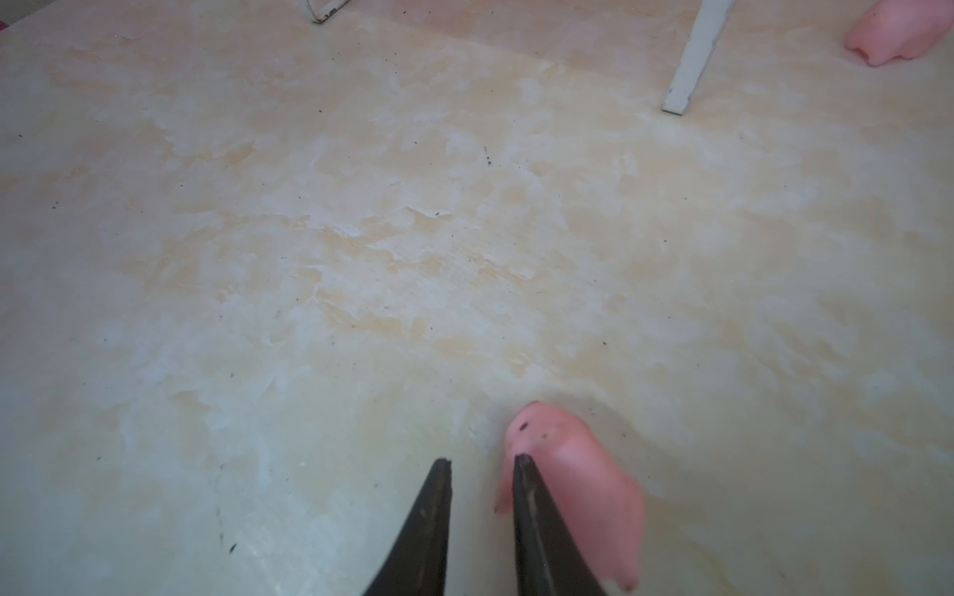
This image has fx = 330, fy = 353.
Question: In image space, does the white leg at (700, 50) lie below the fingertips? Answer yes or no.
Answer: No.

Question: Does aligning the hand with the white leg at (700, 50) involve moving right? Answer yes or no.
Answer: Yes.

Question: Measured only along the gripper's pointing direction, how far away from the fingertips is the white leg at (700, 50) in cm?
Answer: 12.6 cm.

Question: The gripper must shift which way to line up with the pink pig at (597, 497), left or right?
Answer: Right.

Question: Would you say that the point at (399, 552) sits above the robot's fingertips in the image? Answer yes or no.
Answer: No.

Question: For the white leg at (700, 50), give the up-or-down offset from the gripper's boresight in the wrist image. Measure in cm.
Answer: 10.9 cm up.

